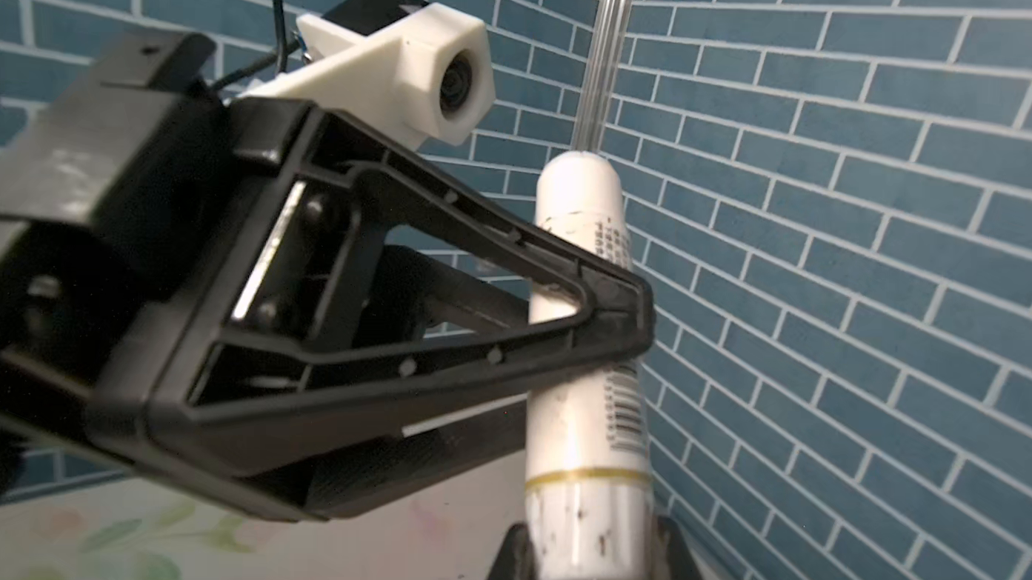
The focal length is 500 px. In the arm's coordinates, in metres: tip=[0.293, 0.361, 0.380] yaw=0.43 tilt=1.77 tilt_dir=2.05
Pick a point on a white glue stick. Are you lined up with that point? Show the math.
White glue stick: at (586, 441)
Going straight down, the gripper lands at: (581, 547)
Offset right in the image ≈ -0.003 m
Offset up in the image ≈ 0.003 m
Image right, in the arm's axes = (cos(yaw), sin(yaw)) = (cos(0.43), sin(0.43)) = (0.909, 0.417)
Image up, in the arm's axes = (-sin(yaw), cos(yaw)) = (-0.417, 0.909)
Move = offset right × image right + offset up × image up = -0.003 × (0.909, 0.417) + 0.003 × (-0.417, 0.909) = (-0.004, 0.001) m
Goal = tip + move = (0.293, 0.361) + (-0.004, 0.001) = (0.289, 0.362) m
Length of the move = √((-0.004)² + 0.001²) = 0.004 m
Lined up (within 0.02 m)? 0.004 < 0.02, so yes
